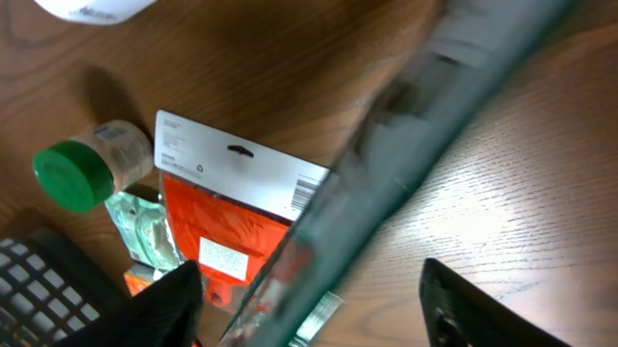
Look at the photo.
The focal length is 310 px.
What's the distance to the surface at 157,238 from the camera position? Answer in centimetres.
37.6 centimetres
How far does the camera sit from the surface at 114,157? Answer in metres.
0.297 metres
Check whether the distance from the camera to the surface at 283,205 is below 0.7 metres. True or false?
true
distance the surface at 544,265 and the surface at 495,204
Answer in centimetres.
7.5 centimetres
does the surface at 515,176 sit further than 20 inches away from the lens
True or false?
false
